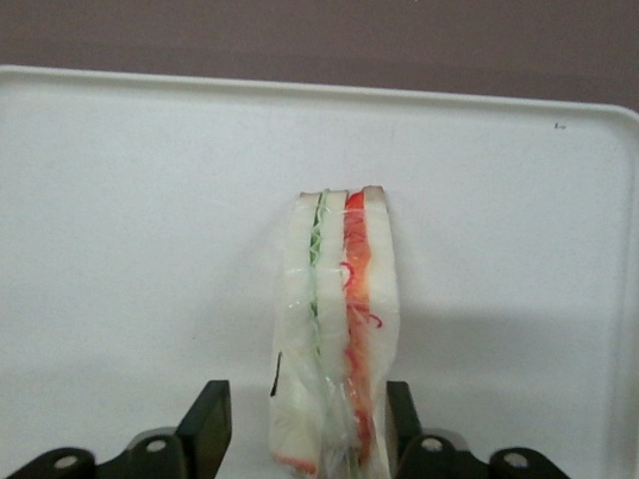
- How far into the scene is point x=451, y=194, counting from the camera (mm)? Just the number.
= 249
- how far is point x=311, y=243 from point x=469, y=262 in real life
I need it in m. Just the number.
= 0.096
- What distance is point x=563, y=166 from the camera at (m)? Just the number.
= 0.247
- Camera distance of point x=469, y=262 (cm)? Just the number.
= 24.9
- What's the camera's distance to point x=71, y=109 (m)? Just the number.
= 0.255
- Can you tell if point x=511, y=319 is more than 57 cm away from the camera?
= no
